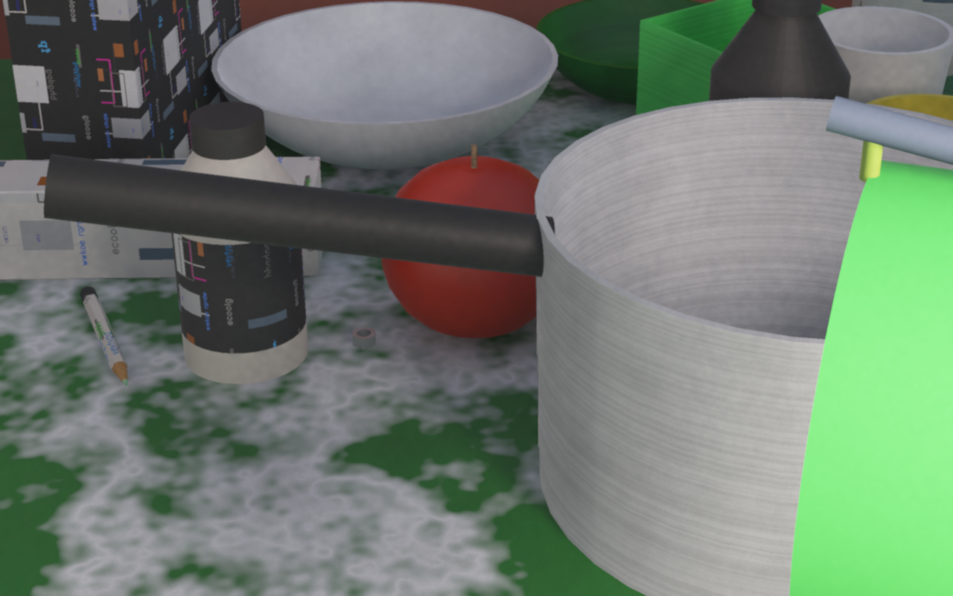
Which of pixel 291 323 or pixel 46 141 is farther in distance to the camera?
pixel 46 141

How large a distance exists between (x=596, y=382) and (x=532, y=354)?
168 millimetres

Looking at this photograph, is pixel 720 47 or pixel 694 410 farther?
pixel 720 47

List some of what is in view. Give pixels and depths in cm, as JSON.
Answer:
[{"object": "pencil", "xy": [105, 333], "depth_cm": 72.6}]

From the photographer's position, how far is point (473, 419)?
26.61 inches

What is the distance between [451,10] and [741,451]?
51.4cm

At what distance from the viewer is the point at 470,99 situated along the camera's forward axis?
957 millimetres

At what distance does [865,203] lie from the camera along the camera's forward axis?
0.293m

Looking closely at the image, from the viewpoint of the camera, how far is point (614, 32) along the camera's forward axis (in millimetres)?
1031

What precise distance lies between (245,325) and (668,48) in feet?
0.905

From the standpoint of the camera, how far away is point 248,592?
1.902 feet

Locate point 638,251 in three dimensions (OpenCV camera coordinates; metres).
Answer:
(0.067, -0.019, 0.684)

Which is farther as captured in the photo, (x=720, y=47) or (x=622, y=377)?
(x=720, y=47)

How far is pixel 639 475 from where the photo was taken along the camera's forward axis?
0.555 meters

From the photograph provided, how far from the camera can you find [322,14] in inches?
38.56

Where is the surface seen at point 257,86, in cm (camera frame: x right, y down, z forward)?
(-12.3, -11.9, 93.5)

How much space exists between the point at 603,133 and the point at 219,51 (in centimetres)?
34.1

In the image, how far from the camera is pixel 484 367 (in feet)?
2.336
